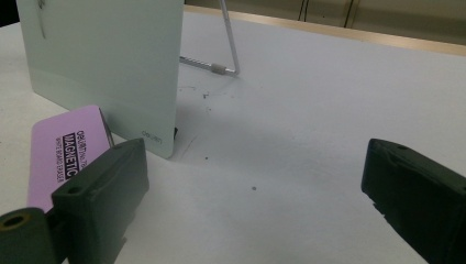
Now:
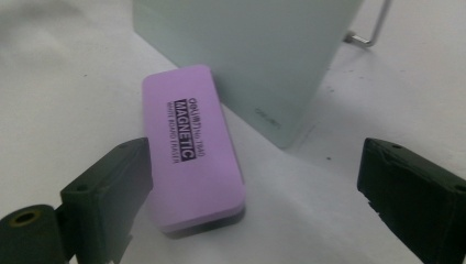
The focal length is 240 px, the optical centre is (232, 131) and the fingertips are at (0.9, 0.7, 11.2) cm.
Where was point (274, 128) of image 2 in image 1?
[158, 143]
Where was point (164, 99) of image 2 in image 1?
[53, 136]
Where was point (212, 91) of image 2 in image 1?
[100, 123]
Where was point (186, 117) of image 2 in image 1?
[74, 146]
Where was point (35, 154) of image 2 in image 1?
out of view
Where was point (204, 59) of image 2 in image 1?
[96, 101]
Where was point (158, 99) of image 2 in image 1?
[47, 137]
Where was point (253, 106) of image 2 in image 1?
[140, 130]
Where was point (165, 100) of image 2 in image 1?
[54, 137]
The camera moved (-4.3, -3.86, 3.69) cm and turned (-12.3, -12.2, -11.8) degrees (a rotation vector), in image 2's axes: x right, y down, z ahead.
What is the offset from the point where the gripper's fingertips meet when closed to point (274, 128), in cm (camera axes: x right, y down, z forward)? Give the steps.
In image 1: (158, 143)
Lens distortion: small
With the camera's turn undone = (158, 143) rotated by (12.3, 12.2, 11.8) degrees = (215, 82)
Parallax in x = 215 - 274 = -59 px
Pixels from centre = 215 - 232 = -17 px
Depth = (focal length * move right - pixels from centre * move ahead) / parallax = (240 * (-4.3) - (-17) * 3.69) / (-59) = (-1032 - (-62.73)) / (-59) = -969.27 / (-59) = 16.4 cm
Right of the camera = (x - centre x) * depth / focal length = (274 - 232) * 16.4 / 240 = 2.9 cm
Down from the camera = (y - centre y) * depth / focal length = (128 - 131) * 16.4 / 240 = -0.2 cm
Offset = (right, down, depth) - fingertips = (2.9, -0.2, 16.4) - (0.9, 0.7, 11.2) = (2.0, -0.9, 5.2) cm
Between the fingers? no
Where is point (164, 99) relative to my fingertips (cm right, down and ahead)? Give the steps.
In image 1: (53, 136)
Lens distortion: small
With the camera's turn undone = (53, 136) rotated by (12.3, 12.2, 11.8) degrees = (126, 58)
Parallax in y = 58 - 99 = -41 px
Pixels from centre = 58 - 131 = -73 px
Depth = (focal length * move down - pixels from centre * move ahead) / parallax = (240 * (-3.86) - (-73) * 3.69) / (-41) = (-926.4 - (-269.37)) / (-41) = -657.03 / (-41) = 16.0 cm
Right of the camera = (x - centre x) * depth / focal length = (164 - 232) * 16.0 / 240 = -4.5 cm
Down from the camera = (y - centre y) * depth / focal length = (99 - 131) * 16.0 / 240 = -2.1 cm
Offset = (right, down, depth) - fingertips = (-4.5, -2.1, 16.0) - (0.9, 0.7, 11.2) = (-5.4, -2.8, 4.8) cm
Between the fingers? no
